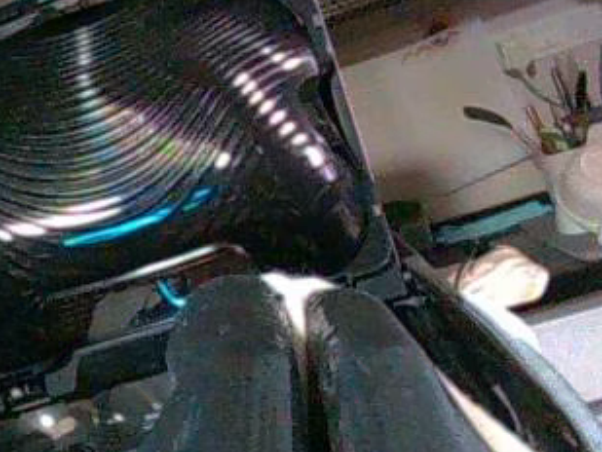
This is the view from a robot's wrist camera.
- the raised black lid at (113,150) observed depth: 78.6 centimeters
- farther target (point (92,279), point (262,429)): Point (92,279)
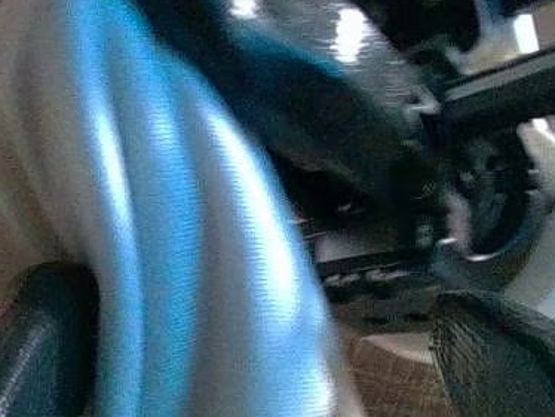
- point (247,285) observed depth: 8.5 centimeters
